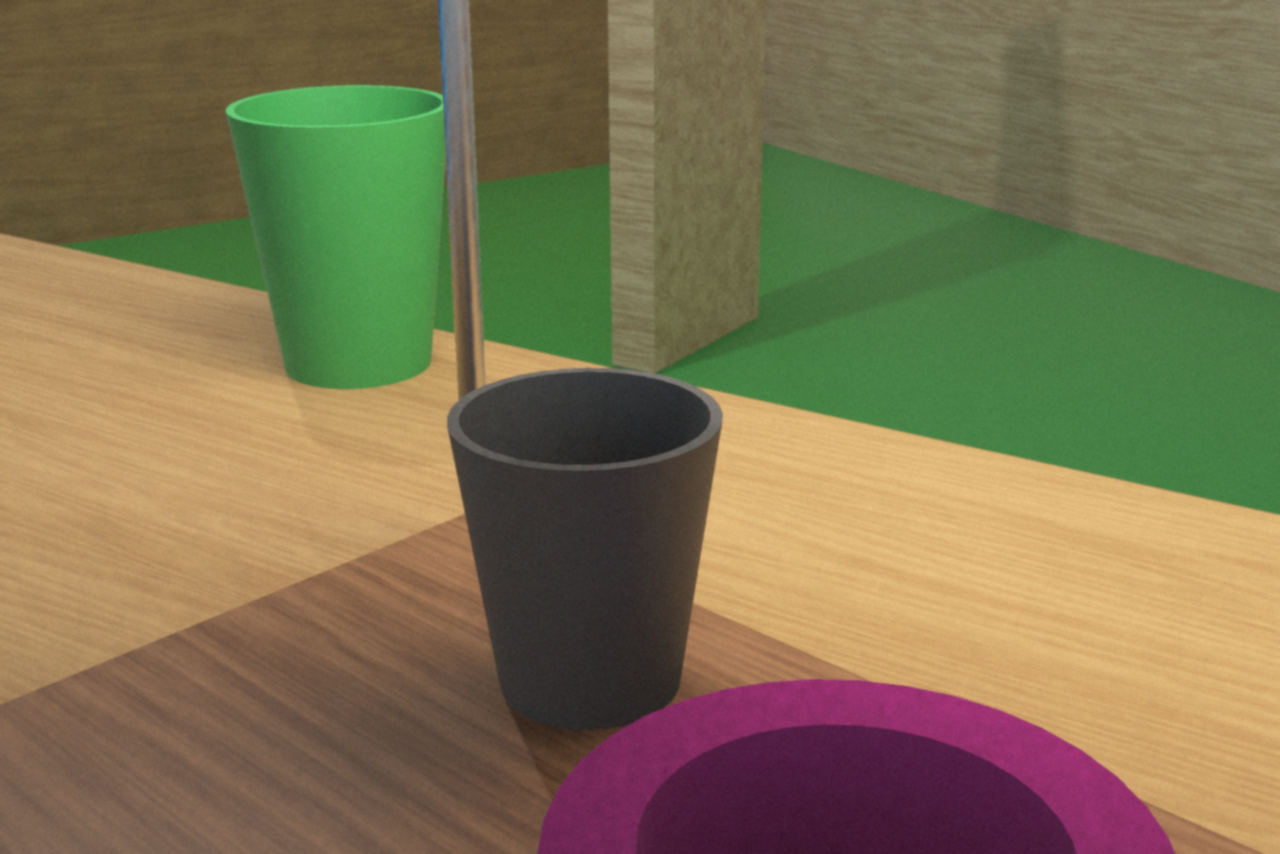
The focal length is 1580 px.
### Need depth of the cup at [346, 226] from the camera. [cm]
62.2 centimetres.

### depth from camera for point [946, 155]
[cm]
366.3 centimetres.

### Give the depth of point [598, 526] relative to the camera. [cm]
36.5 centimetres.

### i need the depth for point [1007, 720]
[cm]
31.0 centimetres.

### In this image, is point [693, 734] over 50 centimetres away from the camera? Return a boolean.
False

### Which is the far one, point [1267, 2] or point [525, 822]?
Point [1267, 2].

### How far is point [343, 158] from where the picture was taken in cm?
60.9 centimetres.

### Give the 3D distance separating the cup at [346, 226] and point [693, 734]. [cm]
36.7 centimetres.

